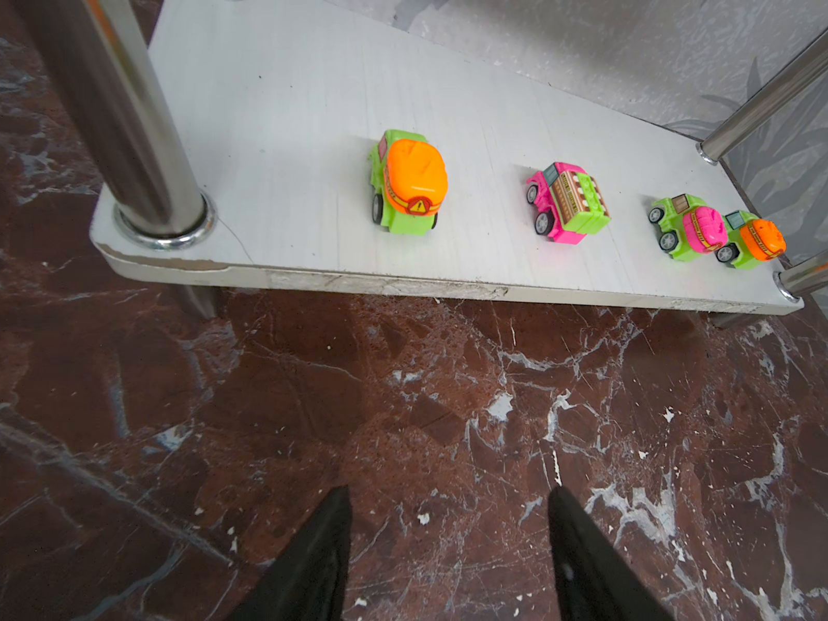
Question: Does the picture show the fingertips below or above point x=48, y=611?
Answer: Above

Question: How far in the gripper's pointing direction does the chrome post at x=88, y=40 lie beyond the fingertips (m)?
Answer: 0.033 metres

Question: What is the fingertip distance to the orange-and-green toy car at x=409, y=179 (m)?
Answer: 0.113 metres

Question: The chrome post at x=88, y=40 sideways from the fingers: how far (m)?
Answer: Left by 0.080 metres

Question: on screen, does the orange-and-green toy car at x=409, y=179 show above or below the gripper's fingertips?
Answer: Above

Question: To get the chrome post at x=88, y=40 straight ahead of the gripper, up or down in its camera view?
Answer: Up

